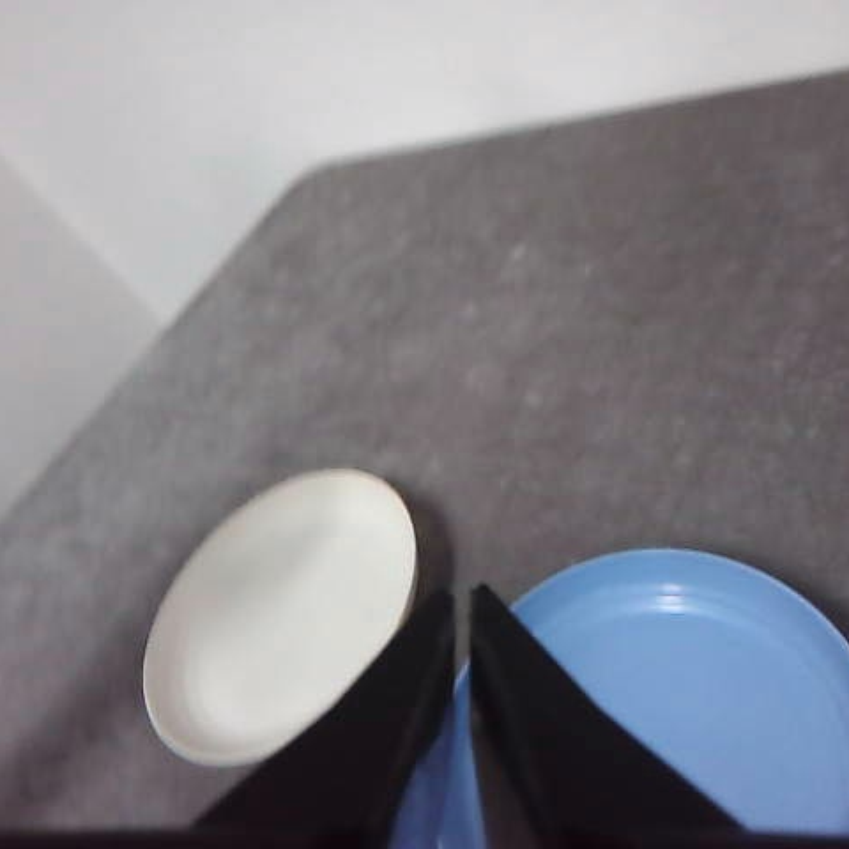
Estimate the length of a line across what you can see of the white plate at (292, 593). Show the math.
True size ≈ 20.0 cm
Edges: (157, 734), (397, 493)
Size in pixels = sqrt((397 - 157)^2 + (734 - 493)^2) = 340 px
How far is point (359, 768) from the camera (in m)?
0.075
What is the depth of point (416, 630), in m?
0.105
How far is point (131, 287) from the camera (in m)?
1.492
